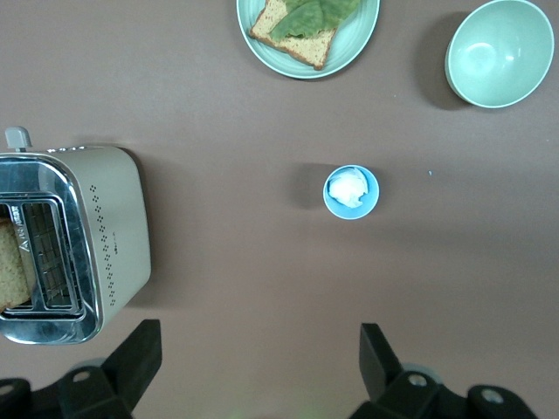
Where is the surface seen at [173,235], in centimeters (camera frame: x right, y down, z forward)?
(-18.8, 3.8, 58.5)

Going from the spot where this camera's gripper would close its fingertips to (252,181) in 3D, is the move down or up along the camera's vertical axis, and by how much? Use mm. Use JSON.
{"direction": "up", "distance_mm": 115}

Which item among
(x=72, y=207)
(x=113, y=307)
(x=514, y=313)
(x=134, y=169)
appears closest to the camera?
(x=72, y=207)

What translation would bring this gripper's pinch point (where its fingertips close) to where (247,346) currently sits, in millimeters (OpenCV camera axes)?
(-55, 190, 471)

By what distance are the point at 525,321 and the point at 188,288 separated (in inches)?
23.80

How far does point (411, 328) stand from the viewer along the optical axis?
610 millimetres

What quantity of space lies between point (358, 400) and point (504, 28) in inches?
26.34

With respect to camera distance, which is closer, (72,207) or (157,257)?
(72,207)

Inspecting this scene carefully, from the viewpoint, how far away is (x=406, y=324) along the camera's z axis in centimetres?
60.8

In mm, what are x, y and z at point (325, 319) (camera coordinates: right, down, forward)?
(78, 194, 614)

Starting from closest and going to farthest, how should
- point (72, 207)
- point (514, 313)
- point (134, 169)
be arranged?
point (72, 207), point (134, 169), point (514, 313)

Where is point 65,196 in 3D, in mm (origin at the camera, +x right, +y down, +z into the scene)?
(-253, -19, 391)

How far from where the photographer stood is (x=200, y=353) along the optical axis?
0.643 metres

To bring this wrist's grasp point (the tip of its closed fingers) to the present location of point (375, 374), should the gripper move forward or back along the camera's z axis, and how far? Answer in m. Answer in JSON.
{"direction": "back", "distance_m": 0.040}

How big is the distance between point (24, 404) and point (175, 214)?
1.623 feet

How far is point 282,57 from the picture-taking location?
501mm

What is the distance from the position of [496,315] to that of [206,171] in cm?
56.5

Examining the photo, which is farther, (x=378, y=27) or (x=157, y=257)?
(x=157, y=257)

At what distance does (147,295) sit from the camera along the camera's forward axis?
0.617 m

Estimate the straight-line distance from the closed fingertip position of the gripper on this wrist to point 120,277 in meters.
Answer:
0.384

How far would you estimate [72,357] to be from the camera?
66.0cm

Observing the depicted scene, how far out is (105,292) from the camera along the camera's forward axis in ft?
1.454

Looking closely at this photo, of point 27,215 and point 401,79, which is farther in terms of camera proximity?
point 401,79

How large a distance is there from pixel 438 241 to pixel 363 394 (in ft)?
1.091

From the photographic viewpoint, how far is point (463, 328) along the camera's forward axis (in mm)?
605

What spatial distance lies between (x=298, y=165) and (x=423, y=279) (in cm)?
29.4

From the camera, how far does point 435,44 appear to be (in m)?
0.492
